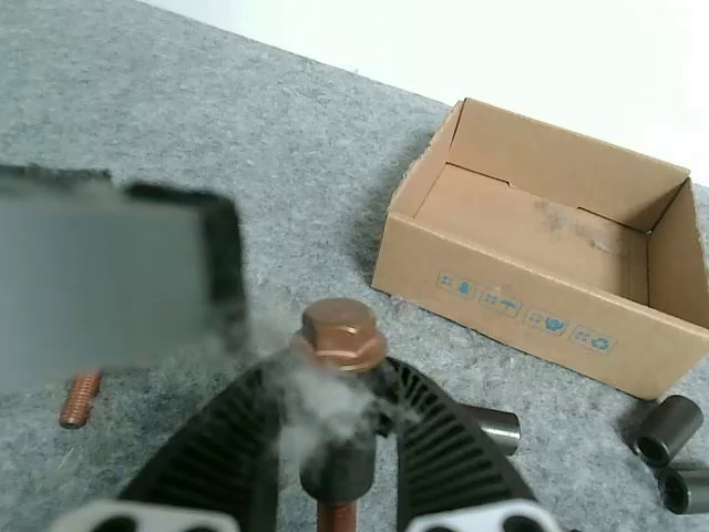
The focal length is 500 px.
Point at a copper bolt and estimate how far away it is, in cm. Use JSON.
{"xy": [341, 334], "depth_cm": 9.8}
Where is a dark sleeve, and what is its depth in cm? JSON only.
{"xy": [338, 467], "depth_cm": 10.7}
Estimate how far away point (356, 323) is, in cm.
9.9
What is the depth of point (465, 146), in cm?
36.2
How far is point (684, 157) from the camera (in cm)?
41.4
